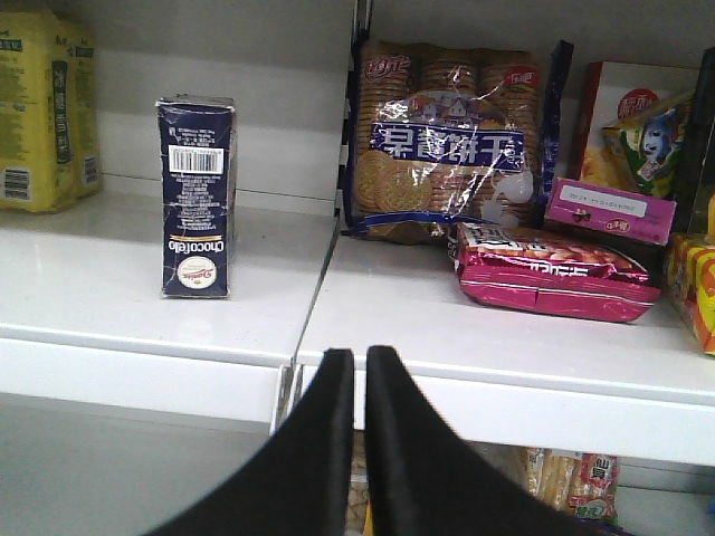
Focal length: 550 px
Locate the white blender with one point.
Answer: White blender not visible.
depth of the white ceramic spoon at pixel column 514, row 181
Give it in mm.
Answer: Not in the image.
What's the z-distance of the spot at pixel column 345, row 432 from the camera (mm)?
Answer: 86 mm.
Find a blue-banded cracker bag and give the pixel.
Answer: column 447, row 145
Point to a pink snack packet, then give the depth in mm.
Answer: column 553, row 275, 357 mm
